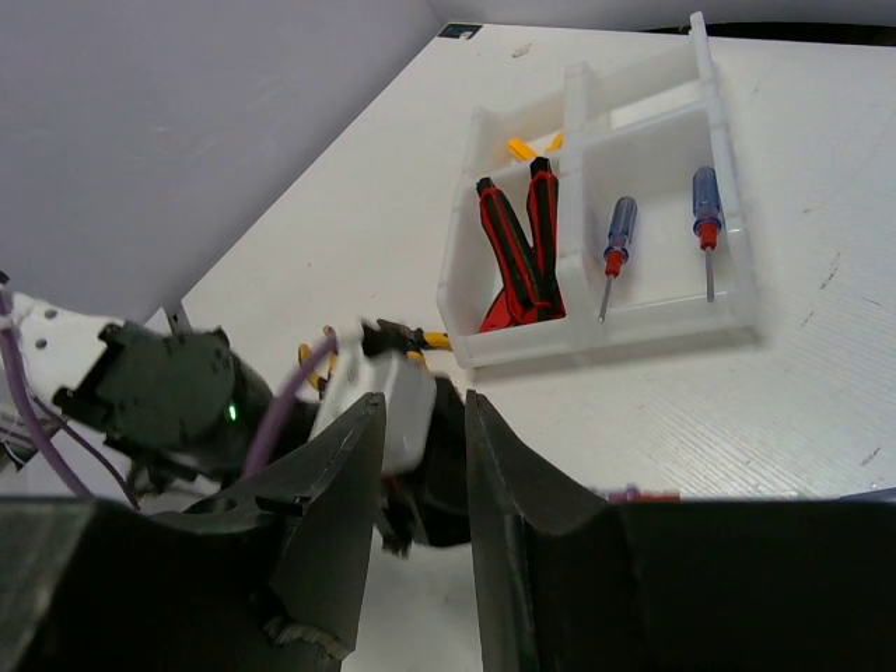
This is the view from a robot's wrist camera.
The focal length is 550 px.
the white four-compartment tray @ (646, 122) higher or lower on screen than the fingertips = higher
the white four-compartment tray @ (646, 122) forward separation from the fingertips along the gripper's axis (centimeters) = 34.5
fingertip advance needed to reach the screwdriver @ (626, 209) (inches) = 13.0
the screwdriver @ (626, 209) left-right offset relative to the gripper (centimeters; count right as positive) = +16.7
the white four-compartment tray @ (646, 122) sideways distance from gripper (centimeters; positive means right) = +16.7
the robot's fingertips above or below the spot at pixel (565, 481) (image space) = above
